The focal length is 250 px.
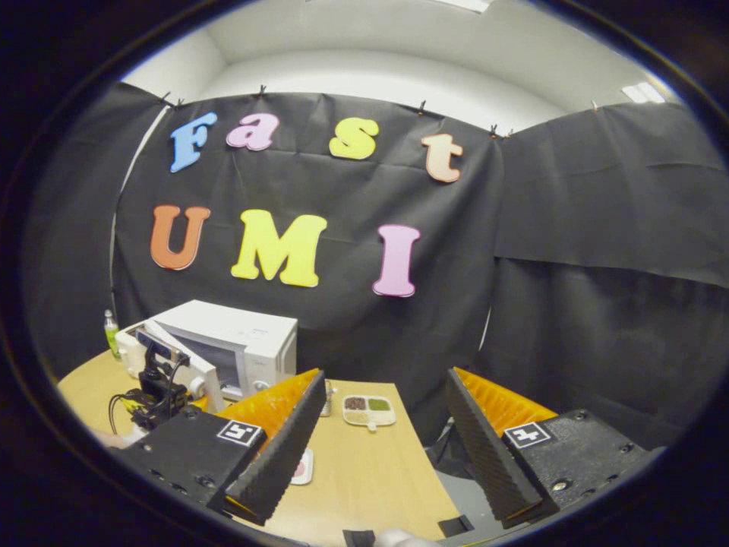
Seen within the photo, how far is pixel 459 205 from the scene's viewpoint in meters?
0.959

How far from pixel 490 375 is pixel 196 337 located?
42.86 inches

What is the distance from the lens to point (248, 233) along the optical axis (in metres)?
0.882

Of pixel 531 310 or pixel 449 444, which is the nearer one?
pixel 531 310

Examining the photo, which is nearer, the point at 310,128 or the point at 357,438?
the point at 357,438

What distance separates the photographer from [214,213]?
0.853 metres

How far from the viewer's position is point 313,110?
0.908 metres

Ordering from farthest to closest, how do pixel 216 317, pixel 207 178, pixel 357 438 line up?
pixel 207 178 > pixel 216 317 > pixel 357 438

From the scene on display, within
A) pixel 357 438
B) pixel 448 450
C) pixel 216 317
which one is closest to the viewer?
pixel 357 438

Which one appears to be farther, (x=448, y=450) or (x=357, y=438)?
(x=448, y=450)

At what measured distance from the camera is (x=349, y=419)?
57.3 centimetres

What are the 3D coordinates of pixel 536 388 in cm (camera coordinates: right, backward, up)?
(58.1, -58.0, -44.7)

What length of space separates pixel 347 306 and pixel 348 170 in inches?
25.25

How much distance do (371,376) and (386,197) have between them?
34.14 inches

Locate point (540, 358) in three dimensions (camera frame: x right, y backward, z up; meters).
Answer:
(0.597, -0.617, -0.331)

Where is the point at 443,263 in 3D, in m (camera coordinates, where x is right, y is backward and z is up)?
(0.338, -0.992, 0.051)

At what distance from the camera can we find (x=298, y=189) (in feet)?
3.014

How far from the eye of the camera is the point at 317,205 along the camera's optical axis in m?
0.936

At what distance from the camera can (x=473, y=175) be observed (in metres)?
0.964

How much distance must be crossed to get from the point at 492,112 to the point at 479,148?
0.438m

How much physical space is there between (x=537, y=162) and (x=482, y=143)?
1.198 ft

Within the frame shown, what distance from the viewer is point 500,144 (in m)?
1.002

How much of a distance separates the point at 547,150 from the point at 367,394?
52.39 inches
